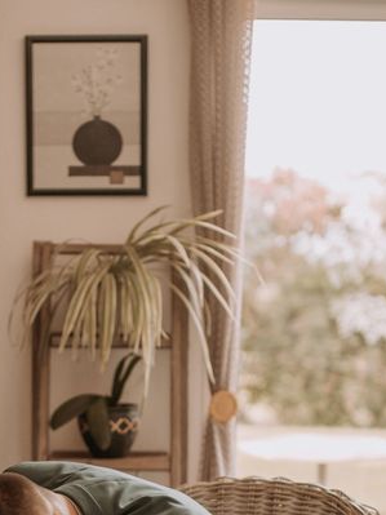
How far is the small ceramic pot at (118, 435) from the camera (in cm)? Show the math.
Edges: (77, 428), (138, 428)
Physical size ≈ 19.0 cm
Apparent size = 138 - 77 = 61 px
Focal length ≈ 1260 px
Distance = focal length × physical size / apparent size = 1260 × 19.0 / 61 = 392.5 cm
